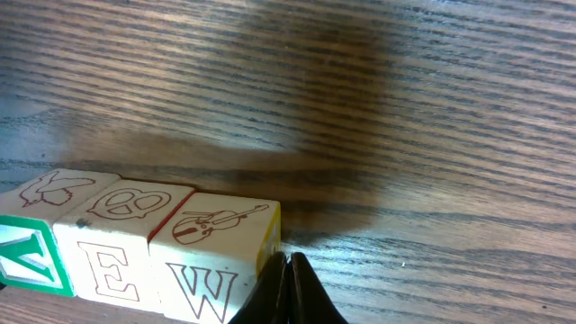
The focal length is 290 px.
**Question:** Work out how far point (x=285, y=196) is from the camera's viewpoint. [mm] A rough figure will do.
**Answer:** About 98mm

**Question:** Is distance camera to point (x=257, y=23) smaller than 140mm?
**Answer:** Yes

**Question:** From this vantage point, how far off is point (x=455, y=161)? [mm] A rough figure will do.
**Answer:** About 83mm

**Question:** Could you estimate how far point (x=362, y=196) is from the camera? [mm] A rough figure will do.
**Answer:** About 93mm

